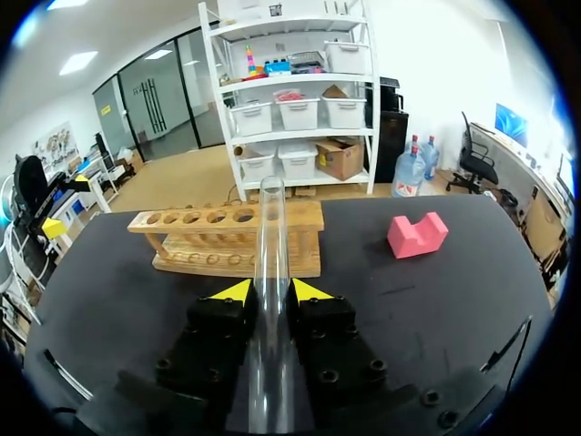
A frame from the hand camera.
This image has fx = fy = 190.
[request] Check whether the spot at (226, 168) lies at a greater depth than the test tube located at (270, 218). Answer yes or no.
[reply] Yes
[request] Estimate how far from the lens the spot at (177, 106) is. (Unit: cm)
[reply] The depth is 253.4 centimeters.
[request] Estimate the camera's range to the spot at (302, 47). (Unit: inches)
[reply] Close to 47.3 inches.
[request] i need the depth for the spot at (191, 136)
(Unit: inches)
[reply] Approximately 115.5 inches.
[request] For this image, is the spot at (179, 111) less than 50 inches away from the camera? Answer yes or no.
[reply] No
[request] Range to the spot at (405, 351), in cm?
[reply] It's about 13.3 centimeters away.
